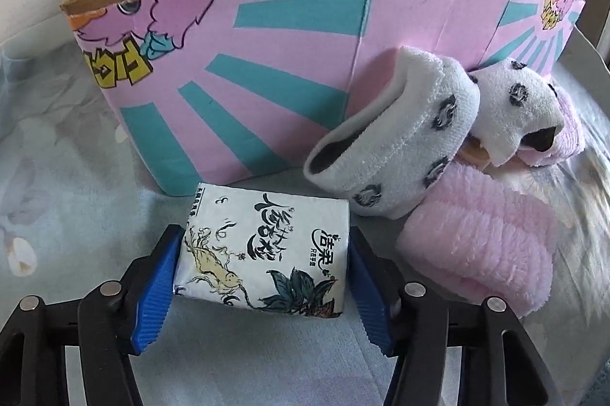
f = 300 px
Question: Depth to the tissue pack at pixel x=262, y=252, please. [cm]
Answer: 11 centimeters

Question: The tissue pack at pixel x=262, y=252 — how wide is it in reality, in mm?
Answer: 62 millimeters

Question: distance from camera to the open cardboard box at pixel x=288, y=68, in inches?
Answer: 4 inches

